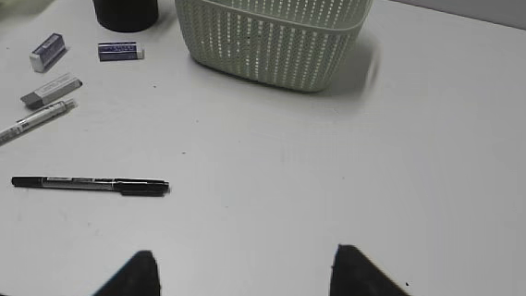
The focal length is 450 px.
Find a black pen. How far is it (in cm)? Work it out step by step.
Location: (130, 187)
Edges: (13, 184), (169, 188)
Apparent span = √((169 − 13)² + (188 − 184)²) = 156 px
Physical span ≈ 13.6 cm
Depth = focal length × physical span / apparent span = 450 × 13.6 / 156 = 39.2 cm
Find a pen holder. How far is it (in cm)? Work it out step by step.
Location: (126, 7)
Edges: (95, 8), (157, 8)
Apparent span = 157 − 95 = 62 px
Physical span ≈ 7.2 cm
Depth = focal length × physical span / apparent span = 450 × 7.2 / 62 = 52.3 cm
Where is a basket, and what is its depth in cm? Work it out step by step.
Location: (286, 35)
Edges: (184, 37), (356, 37)
Apparent span = 356 − 184 = 172 px
Physical span ≈ 18.4 cm
Depth = focal length × physical span / apparent span = 450 × 18.4 / 172 = 48.1 cm
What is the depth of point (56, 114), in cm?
46.2
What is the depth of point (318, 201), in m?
0.419
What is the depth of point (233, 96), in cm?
49.9
